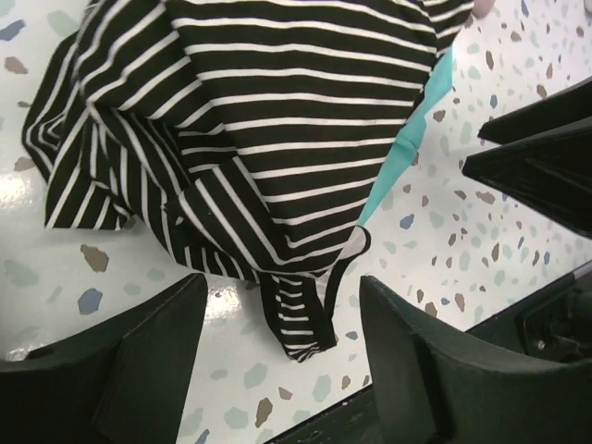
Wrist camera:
[request] closer one? the point at (243,156) / the point at (68,287)
(A) the point at (243,156)
(B) the point at (68,287)
[reply] A
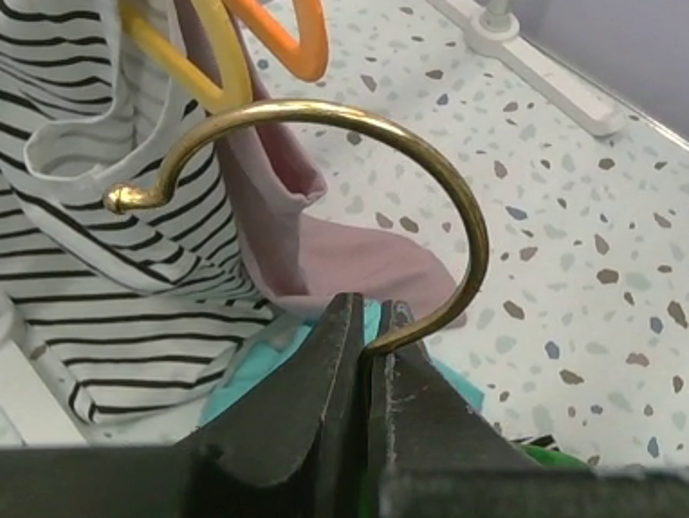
[request] closer one? the point at (56,109) / the point at (175,264)
(A) the point at (56,109)
(B) the point at (175,264)
[reply] A
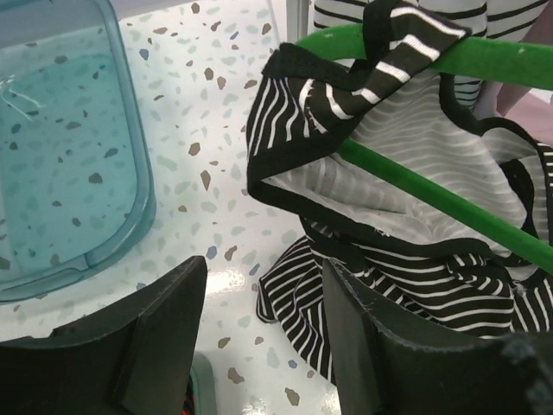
[request] closer one? the point at (78,396) / the point at (214,73)
(A) the point at (78,396)
(B) the point at (214,73)
[reply] A
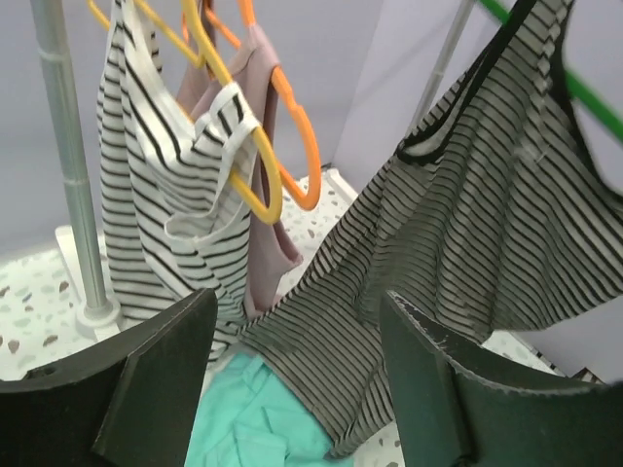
[request] closer one? the point at (150,332) / the point at (605,406)
(A) the point at (150,332)
(B) the point at (605,406)
[reply] B
